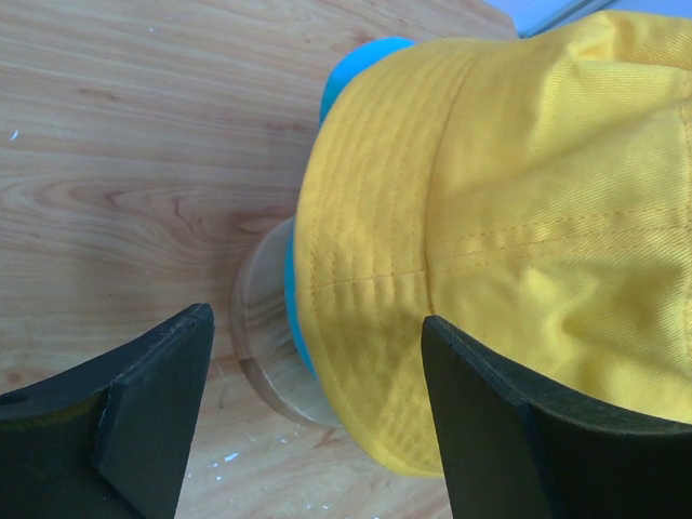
What is the distance between the camera and the yellow hat at (534, 204)? I need it in cm.
=> about 14.2 centimetres
How far is the yellow hat at (534, 204) displaced sideways from the gripper fingers? I need it in cm.
=> right: 6.6 centimetres
